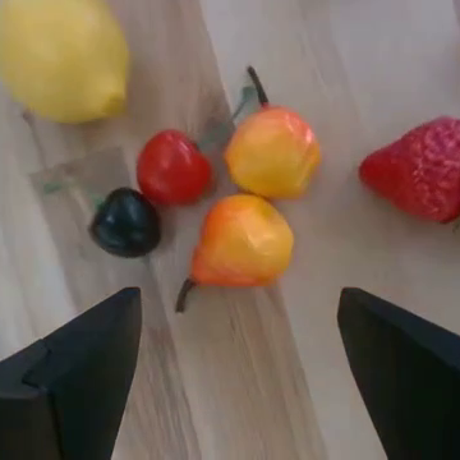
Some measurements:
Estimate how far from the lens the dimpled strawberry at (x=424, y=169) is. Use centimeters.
Roughly 12.4 centimeters.

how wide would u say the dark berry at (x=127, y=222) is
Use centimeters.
Around 2.3 centimeters, I'd say.

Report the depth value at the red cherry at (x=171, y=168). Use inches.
5.4 inches from the camera.

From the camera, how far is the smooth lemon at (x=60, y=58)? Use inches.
The camera is 5.0 inches from the smooth lemon at (x=60, y=58).

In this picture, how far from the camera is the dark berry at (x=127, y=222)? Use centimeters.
Depth: 13.9 centimeters.

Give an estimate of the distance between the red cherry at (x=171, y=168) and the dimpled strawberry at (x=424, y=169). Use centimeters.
Somewhere around 7.9 centimeters.

